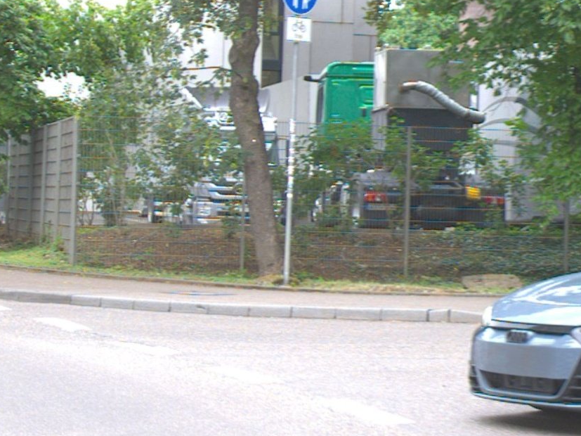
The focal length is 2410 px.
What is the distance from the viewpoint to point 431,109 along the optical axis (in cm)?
4119

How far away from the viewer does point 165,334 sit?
23456 mm

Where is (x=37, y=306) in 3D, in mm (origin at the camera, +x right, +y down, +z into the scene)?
(-2888, 1008, 27453)

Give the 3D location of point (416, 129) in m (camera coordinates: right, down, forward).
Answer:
(1.98, -1.39, 38.09)

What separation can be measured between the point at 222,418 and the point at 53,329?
851cm

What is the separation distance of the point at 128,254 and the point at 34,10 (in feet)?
16.5

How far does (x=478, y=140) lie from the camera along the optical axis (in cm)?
4103

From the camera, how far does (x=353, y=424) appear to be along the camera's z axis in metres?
15.4

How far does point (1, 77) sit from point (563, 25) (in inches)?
469

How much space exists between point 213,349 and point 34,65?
1944 cm

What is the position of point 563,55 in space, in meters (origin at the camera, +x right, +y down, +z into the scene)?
(3.39, -2.00, 29.92)

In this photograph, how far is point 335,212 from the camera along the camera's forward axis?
36.2 meters

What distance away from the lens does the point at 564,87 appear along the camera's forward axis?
102ft

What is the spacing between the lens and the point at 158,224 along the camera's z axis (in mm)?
38288

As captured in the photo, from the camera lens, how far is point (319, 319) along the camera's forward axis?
83.9 feet

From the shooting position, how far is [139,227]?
37.2 m

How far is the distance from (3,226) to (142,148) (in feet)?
21.1
